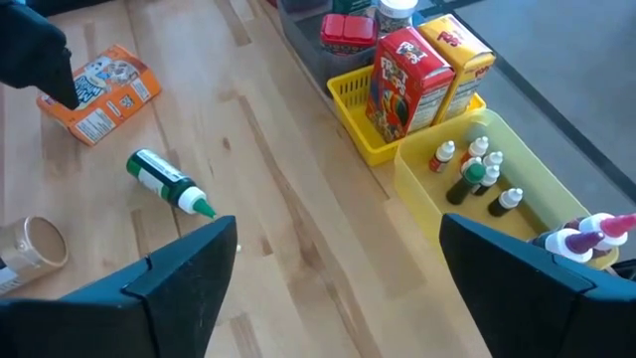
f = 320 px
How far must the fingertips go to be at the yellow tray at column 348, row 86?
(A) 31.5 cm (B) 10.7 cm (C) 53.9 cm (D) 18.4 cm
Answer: A
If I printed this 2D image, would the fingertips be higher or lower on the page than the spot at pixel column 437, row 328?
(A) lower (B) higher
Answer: B
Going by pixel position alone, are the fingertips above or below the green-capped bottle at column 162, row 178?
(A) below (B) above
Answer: A
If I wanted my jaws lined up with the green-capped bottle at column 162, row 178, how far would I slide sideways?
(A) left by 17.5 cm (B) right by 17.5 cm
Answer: A
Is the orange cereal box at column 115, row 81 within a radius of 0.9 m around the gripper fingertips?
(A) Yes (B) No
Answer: A
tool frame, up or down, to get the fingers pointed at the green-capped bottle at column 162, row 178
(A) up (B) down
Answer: B
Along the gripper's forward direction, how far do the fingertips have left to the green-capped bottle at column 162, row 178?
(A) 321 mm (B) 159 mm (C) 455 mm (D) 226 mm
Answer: D
